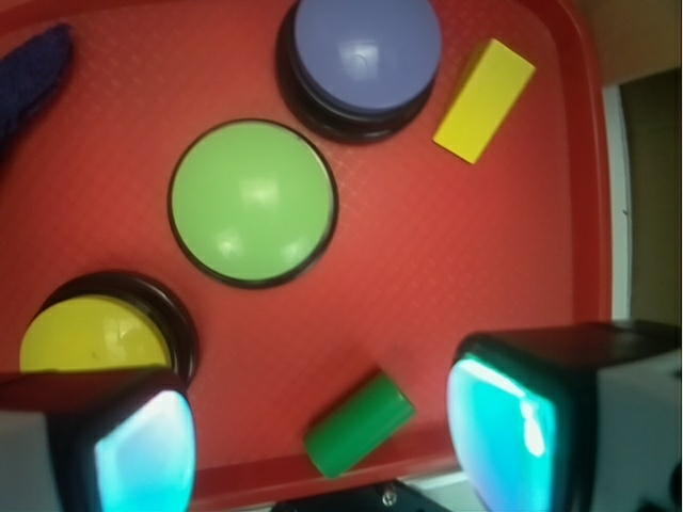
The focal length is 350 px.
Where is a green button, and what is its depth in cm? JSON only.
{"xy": [254, 196], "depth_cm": 15.6}
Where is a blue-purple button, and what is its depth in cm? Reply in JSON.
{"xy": [368, 53], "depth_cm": 15.7}
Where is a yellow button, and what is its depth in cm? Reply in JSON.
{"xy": [83, 333], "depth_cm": 15.2}
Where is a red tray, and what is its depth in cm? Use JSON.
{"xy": [449, 248], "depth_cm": 20.8}
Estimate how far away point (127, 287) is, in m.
0.17
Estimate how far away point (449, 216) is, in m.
0.21
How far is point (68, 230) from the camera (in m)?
0.18
